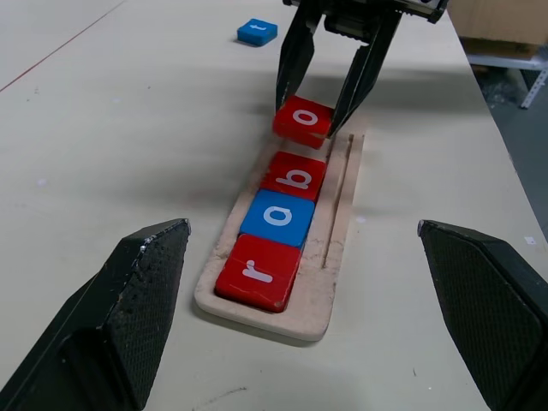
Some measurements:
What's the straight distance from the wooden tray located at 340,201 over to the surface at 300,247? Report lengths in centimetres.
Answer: approx. 4.2cm
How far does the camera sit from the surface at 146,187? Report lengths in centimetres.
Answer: approx. 19.8cm
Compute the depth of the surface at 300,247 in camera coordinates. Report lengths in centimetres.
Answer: approx. 16.3cm
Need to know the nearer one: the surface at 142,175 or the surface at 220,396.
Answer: the surface at 220,396
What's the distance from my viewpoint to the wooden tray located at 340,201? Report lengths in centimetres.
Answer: approx. 18.9cm
